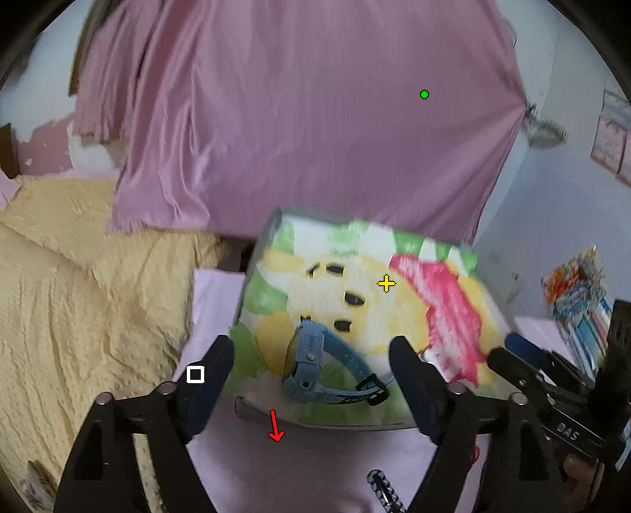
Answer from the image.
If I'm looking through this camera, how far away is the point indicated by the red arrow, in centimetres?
The point indicated by the red arrow has a depth from the camera of 13.6 cm.
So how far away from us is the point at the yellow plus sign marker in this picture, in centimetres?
The distance from the camera to the point at the yellow plus sign marker comes out to 29.1 cm.
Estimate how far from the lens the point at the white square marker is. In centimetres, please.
The point at the white square marker is at a depth of 7.7 cm.
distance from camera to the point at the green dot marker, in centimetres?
The distance from the camera to the point at the green dot marker is 66.3 cm.
